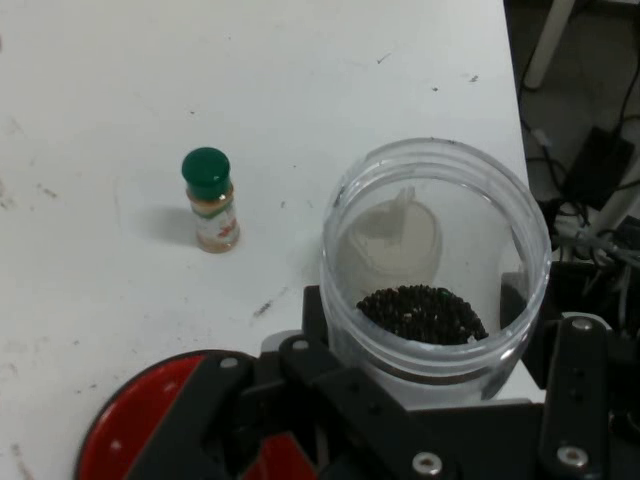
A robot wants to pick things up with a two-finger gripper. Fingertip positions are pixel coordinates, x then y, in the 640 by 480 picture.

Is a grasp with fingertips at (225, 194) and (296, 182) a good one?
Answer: No

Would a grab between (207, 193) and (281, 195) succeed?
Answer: No

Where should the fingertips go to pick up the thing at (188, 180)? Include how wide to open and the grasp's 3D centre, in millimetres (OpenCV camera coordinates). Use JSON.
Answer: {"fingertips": [[172, 195], [246, 184]], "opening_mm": 57, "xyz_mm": [-87, -39, 477]}

